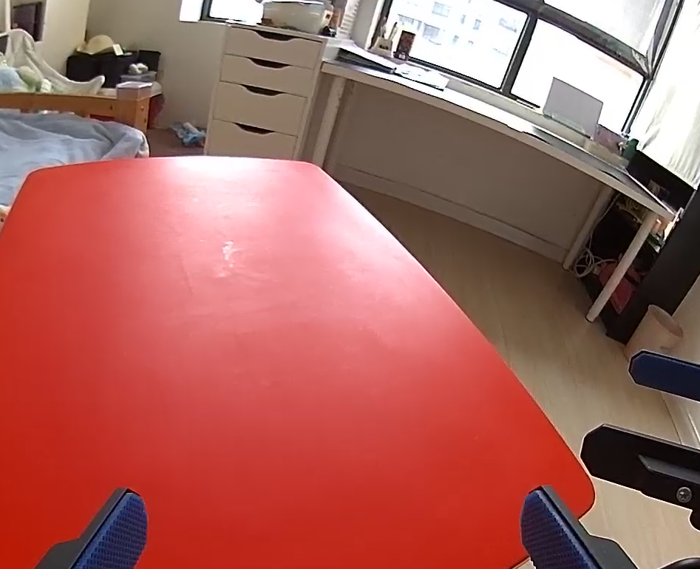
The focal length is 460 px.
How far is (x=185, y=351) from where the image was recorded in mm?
366

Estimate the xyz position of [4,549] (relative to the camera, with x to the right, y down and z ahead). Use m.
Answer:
(-0.211, 0.148, 0.180)

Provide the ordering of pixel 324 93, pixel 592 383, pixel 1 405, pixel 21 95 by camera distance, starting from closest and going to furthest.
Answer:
pixel 1 405 → pixel 21 95 → pixel 592 383 → pixel 324 93

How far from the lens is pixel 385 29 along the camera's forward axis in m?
1.908

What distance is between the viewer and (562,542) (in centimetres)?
7.8

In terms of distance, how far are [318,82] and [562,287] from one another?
1.366 meters

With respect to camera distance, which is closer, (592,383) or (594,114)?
(592,383)

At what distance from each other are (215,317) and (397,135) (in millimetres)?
1815

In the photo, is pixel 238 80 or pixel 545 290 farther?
pixel 545 290

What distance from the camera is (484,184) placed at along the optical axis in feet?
6.846

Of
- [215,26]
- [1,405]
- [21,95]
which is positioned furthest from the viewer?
[215,26]

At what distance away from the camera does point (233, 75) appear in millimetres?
1433

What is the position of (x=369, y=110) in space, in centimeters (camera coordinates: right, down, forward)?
(9.1, -80.5, 198.8)

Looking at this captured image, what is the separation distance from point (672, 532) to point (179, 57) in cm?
270.4

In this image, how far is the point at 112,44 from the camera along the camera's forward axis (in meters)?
1.747

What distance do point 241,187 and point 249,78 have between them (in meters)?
0.970

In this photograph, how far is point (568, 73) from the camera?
6.288 feet

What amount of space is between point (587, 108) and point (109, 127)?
76.10 inches

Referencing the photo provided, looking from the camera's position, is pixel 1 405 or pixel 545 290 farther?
pixel 545 290

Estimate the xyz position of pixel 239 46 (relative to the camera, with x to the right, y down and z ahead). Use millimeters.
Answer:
(-361, -833, 1378)

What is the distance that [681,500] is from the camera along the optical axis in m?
0.095

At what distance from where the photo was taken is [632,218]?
5.898 feet

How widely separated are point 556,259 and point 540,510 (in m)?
2.342
